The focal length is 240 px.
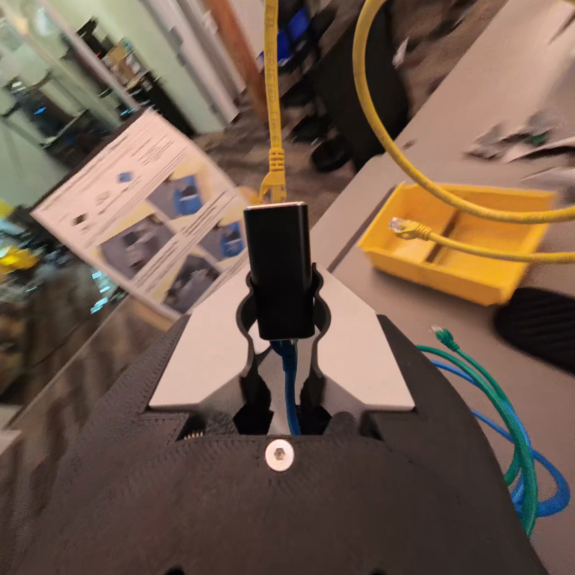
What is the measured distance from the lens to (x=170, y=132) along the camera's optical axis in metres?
0.461

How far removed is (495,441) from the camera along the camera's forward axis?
0.391m

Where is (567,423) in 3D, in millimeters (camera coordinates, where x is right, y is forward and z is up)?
(427, 368, -208)

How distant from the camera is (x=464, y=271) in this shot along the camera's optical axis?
53.9 centimetres

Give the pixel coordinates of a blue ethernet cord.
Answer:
(290, 385)

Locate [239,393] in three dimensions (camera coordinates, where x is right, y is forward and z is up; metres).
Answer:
(-0.014, 0.071, -0.031)

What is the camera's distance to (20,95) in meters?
4.176

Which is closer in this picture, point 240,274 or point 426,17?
point 240,274

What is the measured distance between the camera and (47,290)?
3.991 meters

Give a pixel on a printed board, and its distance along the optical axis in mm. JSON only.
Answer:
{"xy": [140, 205], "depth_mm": 442}

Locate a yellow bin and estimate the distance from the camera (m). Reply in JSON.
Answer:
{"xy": [435, 273], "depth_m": 0.486}

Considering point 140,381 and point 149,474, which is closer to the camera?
point 149,474

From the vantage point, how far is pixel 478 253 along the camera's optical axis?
9.24 inches

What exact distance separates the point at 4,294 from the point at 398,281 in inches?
221.89

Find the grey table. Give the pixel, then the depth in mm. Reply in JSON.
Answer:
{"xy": [367, 193], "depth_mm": 797}

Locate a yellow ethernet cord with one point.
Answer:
(272, 102)

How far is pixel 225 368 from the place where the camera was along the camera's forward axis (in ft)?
0.240

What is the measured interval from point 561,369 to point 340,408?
21.94 inches

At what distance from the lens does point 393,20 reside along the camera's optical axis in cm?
294.8

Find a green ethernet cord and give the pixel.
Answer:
(498, 402)

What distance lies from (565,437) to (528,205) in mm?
402

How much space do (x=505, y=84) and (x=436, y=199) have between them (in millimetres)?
613

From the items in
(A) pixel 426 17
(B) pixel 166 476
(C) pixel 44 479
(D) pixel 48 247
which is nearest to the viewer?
(B) pixel 166 476
